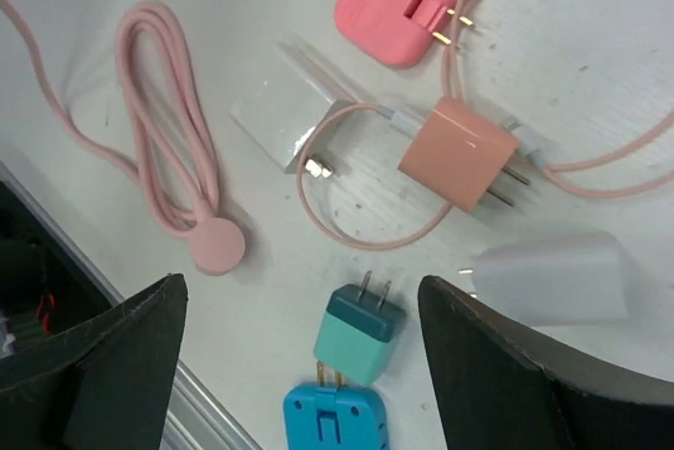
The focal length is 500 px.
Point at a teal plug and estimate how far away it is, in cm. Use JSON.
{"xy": [355, 340], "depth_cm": 27.4}
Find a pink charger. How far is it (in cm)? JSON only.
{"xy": [394, 3], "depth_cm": 25.6}
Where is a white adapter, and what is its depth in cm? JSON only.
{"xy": [566, 280], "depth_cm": 19.8}
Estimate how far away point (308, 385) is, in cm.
32.6
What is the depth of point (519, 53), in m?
0.24
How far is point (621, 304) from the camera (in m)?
0.19
